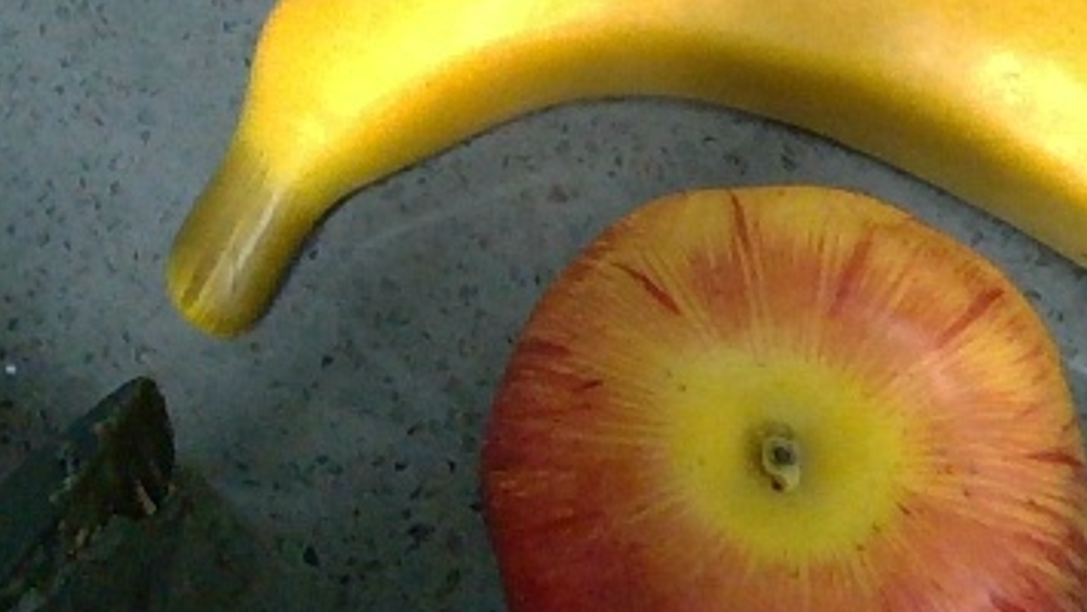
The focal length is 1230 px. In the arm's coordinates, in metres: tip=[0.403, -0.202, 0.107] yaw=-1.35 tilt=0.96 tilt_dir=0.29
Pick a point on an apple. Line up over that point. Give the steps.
Apple: pixel (788, 506)
Going straight down, the gripper lands at: (654, 450)
Gap right in the picture ≈ 0.012 m
Gap up in the picture ≈ -0.006 m
Picture right, in the arm's axes = (cos(yaw), sin(yaw)) = (cos(-1.35), sin(-1.35)) = (0.219, -0.976)
Picture up, in the arm's axes = (-sin(yaw), cos(yaw)) = (0.976, 0.219)
Move = gap right · picture right + gap up · picture up = 0.012 · (0.219, -0.976) + (-0.006) · (0.976, 0.219) = (-0.003, -0.013) m
Goal = tip + move = (0.403, -0.202) + (-0.003, -0.013) = (0.400, -0.215) m
Length of the move = √((-0.003)² + (-0.013)²) = 0.013 m
Already lined up (within 0.02 m)? 0.013 < 0.02, so yes
